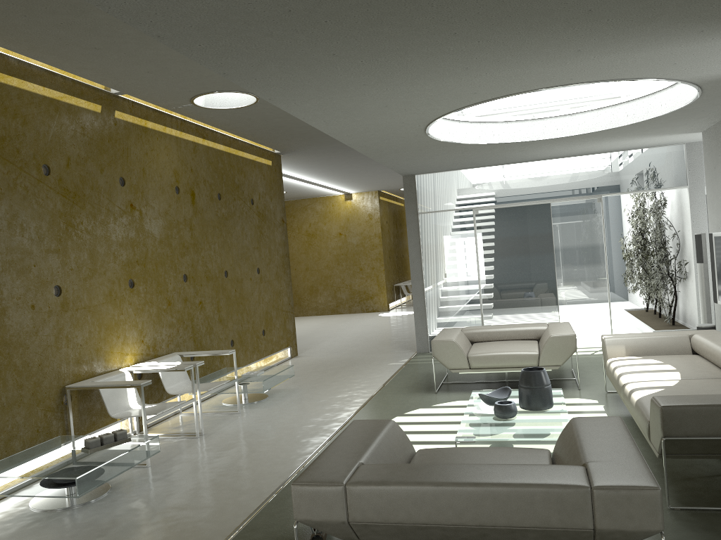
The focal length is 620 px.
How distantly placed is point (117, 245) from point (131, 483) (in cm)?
234

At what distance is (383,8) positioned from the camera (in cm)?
300

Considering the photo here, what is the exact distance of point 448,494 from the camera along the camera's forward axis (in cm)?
251

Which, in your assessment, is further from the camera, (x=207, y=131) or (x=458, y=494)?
(x=207, y=131)

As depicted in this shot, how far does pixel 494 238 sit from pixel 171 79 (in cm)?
516

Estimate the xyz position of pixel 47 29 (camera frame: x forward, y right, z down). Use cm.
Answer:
(439, -220, -169)

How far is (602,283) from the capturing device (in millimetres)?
8748

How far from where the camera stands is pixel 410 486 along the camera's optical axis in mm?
2547

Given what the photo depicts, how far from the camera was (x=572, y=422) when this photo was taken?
3275 mm

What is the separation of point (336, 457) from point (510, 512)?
87cm

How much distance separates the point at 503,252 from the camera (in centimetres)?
907

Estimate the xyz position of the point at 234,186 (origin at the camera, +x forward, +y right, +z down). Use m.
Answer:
(8.48, -1.71, -1.13)

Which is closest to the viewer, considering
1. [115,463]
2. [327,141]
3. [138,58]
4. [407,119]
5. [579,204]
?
[115,463]

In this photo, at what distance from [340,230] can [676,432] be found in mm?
14112

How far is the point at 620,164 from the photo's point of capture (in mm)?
8665

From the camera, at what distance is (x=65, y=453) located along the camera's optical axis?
4.45m

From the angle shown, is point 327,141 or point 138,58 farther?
point 327,141

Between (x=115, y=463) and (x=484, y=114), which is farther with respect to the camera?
(x=484, y=114)

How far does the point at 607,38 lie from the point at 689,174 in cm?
557

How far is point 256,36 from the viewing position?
3.23 meters

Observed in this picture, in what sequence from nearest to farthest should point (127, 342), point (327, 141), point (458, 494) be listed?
1. point (458, 494)
2. point (127, 342)
3. point (327, 141)

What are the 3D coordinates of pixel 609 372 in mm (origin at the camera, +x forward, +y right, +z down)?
(5456, 2175, 895)

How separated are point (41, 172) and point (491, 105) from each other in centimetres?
428
